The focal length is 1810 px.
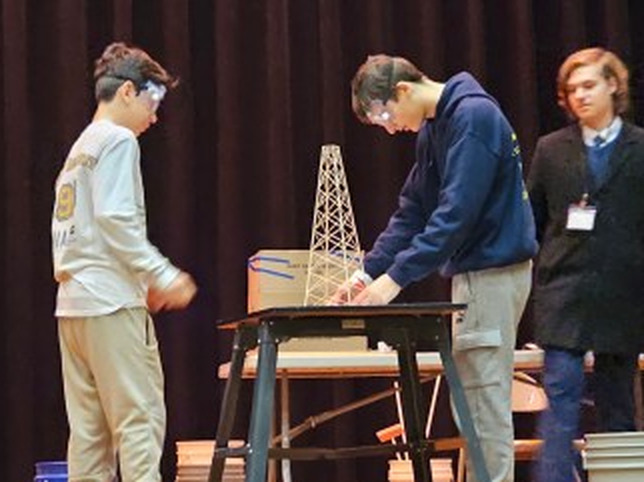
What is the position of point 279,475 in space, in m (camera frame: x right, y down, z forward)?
(-0.18, 0.99, 7.66)

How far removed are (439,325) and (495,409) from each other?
0.41m

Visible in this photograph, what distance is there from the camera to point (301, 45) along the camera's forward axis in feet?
26.8

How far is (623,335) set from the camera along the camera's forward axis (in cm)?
547

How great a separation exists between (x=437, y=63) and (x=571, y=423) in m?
3.12

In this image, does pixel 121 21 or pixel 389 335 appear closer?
pixel 389 335

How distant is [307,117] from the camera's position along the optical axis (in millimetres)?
8159

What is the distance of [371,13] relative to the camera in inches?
321

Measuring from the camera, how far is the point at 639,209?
566 cm

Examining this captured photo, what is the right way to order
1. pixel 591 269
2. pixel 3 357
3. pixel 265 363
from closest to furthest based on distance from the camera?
pixel 265 363
pixel 591 269
pixel 3 357

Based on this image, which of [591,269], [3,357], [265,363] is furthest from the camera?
[3,357]

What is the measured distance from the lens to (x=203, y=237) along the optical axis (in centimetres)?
803

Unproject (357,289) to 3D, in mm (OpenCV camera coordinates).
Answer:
(101, 138, 5198)

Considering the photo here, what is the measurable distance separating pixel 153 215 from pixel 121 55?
3019 mm

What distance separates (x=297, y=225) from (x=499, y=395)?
123 inches

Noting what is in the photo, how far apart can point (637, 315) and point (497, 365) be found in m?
0.75

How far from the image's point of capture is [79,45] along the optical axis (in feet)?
25.8

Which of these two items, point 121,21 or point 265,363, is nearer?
point 265,363

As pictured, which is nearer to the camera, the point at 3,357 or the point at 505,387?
the point at 505,387

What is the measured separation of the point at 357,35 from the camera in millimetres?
8224

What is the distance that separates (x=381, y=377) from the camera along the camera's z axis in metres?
8.06

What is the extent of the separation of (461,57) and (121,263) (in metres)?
3.84

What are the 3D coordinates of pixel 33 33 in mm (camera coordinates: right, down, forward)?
(-1266, -912, 7948)
